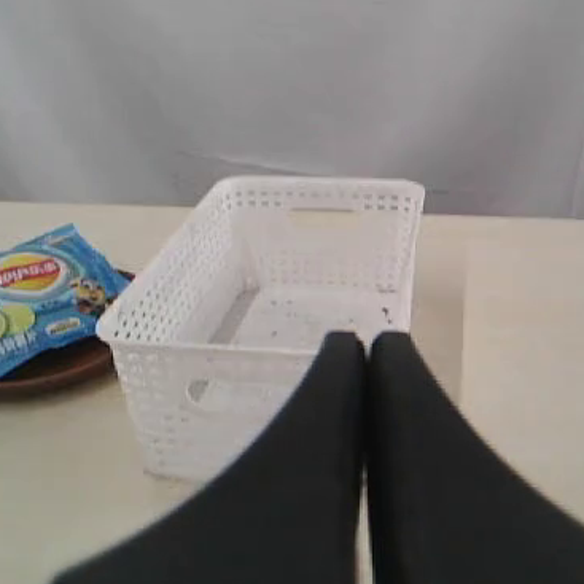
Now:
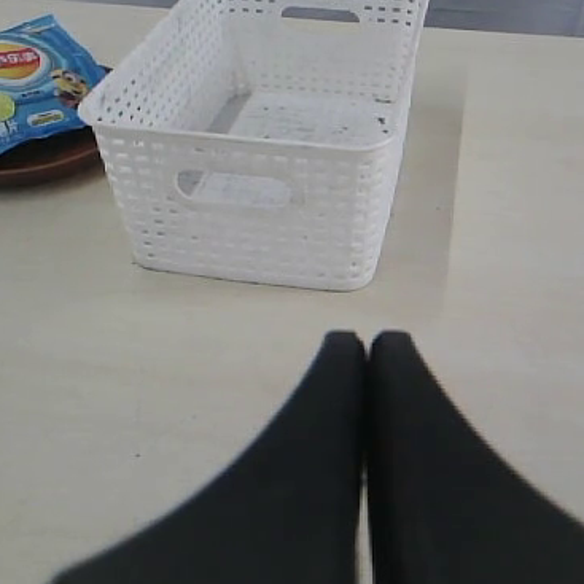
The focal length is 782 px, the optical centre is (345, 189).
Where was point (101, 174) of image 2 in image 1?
[115, 382]
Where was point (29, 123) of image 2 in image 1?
[47, 332]
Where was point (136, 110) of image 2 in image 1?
[150, 319]
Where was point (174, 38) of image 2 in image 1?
[186, 246]
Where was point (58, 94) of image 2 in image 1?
[75, 302]
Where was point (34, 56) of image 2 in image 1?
[54, 266]
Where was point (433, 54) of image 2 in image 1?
[433, 242]
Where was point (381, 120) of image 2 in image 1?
[385, 310]
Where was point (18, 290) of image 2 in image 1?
[30, 507]
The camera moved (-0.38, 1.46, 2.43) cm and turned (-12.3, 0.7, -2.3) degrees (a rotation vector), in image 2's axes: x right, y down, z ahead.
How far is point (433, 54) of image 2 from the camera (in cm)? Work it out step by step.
Match in image 1: (433, 242)
Lens distortion: small
Without the rotation = (433, 242) rotated by (12.3, -0.7, 2.3) degrees = (425, 77)
Disparity in y = 77 - 54 = 23 px
Pixels from centre = 77 - 189 = -112 px
Depth = (focal length * move down - pixels from centre * move ahead) / disparity = (782 * 1.46 - (-112) * 2.43) / 23 = (1141.72 - (-272.16)) / 23 = 1413.88 / 23 = 61.5 cm
